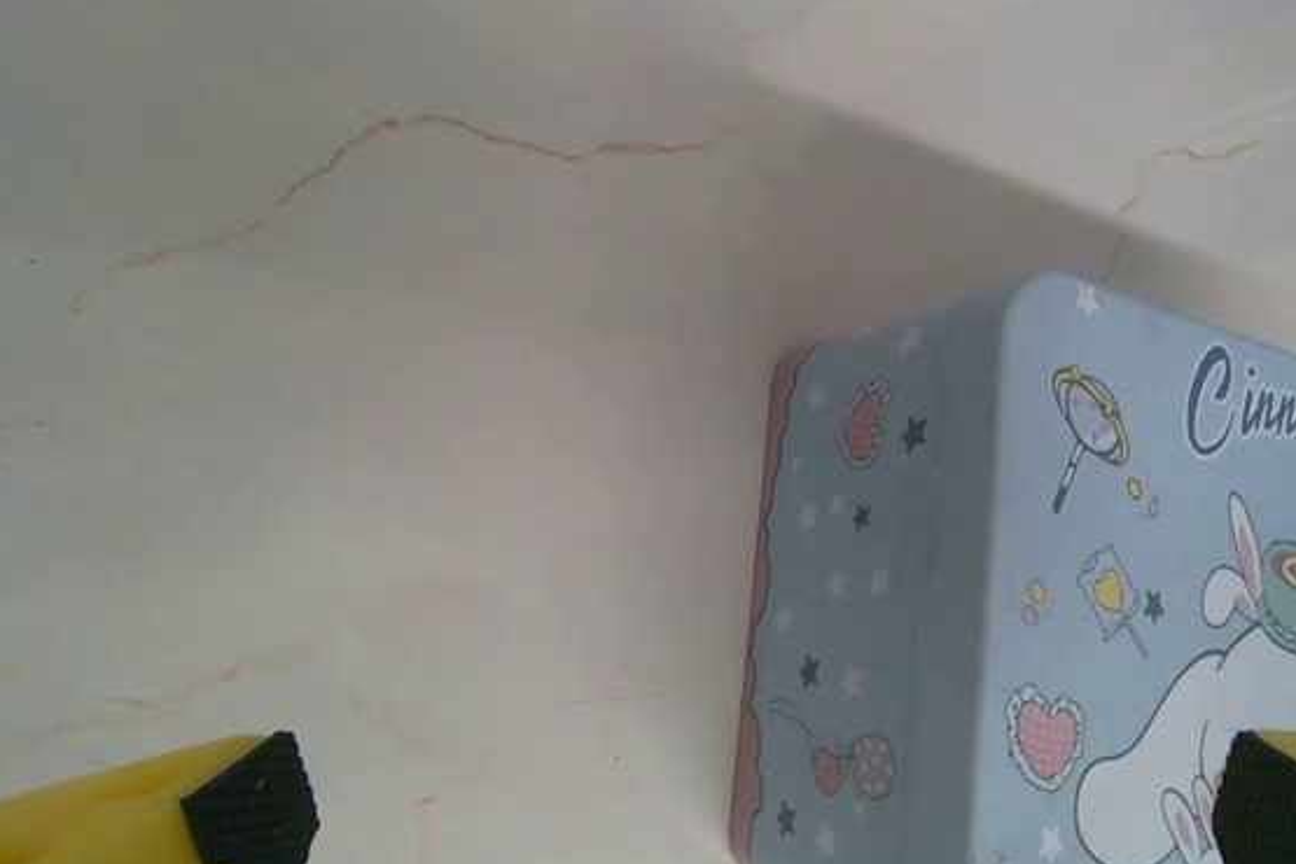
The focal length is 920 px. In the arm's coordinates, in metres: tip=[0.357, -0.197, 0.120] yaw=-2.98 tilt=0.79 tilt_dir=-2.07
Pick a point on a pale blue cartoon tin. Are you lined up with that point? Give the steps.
Pale blue cartoon tin: at (1084, 533)
Going straight down, the gripper lands at: (487, 670)
Offset right in the picture ≈ 0.081 m
Offset up in the picture ≈ 0.025 m
Picture right, in the arm's axes = (cos(yaw), sin(yaw)) = (cos(-2.98), sin(-2.98)) = (-0.987, -0.161)
Picture up, in the arm's axes = (-sin(yaw), cos(yaw)) = (0.161, -0.987)
Move = offset right × picture right + offset up × picture up = 0.081 × (-0.987, -0.161) + 0.025 × (0.161, -0.987) = (-0.076, -0.038) m
Goal = tip + move = (0.357, -0.197) + (-0.076, -0.038) = (0.281, -0.235) m
Length of the move = √((-0.076)² + (-0.038)²) = 0.085 m
Lined up (within 0.02 m)? 0.085 ≥ 0.02, so no
